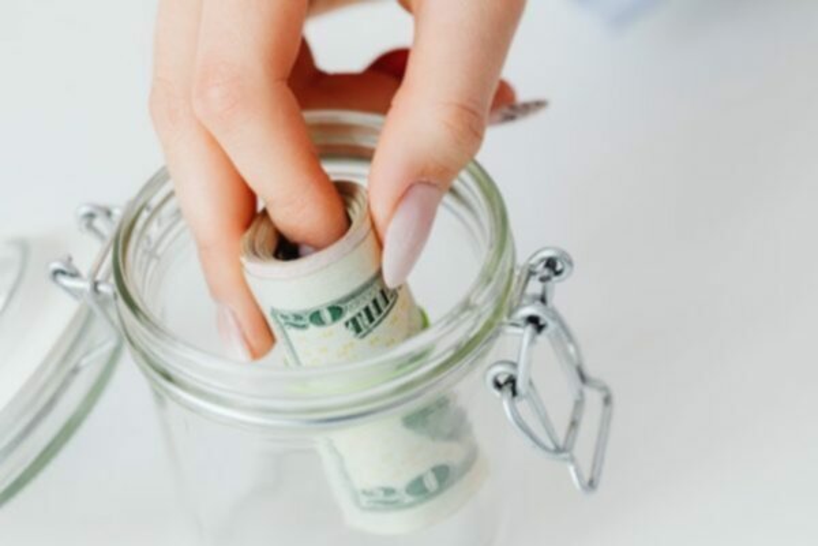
Prompt: Distance from the roll of money inside jar at (348, 332) to the jar rim at (235, 376)?
Response: The direct distance between the jar rim at (235, 376) and the roll of money inside jar at (348, 332) works out to 22 mm.

Prompt: Tell me how far into the scene the jar rim sits, measured from the camera.
Response: The z-distance from the camera to the jar rim is 357 mm.

Prompt: How far away from the viewer does the spot at (488, 36) sit?
Response: Looking through the camera, the spot at (488, 36) is about 368 mm away.

Prompt: What's the z-distance of the roll of money inside jar at (348, 332) from the camera?
Response: From the lens, the roll of money inside jar at (348, 332) is about 361 mm away.

Prompt: So how far away from us is the spot at (803, 266) in this picture?
Response: Along the camera's viewing axis, the spot at (803, 266) is 451 mm out.

Prompt: Could you check which is nearer to the camera, the spot at (807, 223) or the spot at (239, 71)?
Response: Between the spot at (807, 223) and the spot at (239, 71), the lens is nearest to the spot at (239, 71).

Prompt: the depth at the metal wire bail clasp at (570, 363)?
Response: In camera coordinates, the metal wire bail clasp at (570, 363) has a depth of 393 mm.

